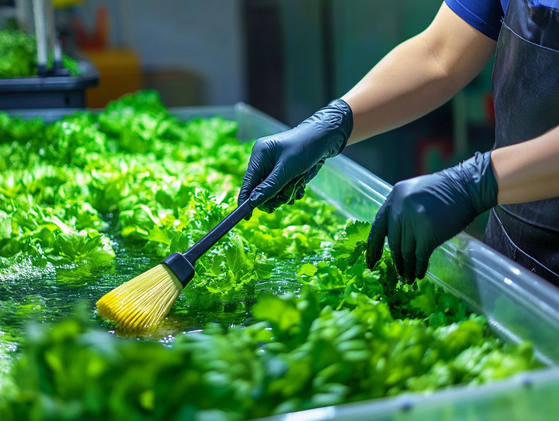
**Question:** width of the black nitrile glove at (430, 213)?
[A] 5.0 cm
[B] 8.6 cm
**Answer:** [B]

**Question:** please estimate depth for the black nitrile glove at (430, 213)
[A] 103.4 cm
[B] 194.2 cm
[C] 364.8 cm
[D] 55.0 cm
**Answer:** [A]

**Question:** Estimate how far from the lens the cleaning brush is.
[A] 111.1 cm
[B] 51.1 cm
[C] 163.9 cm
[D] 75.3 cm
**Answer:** [A]

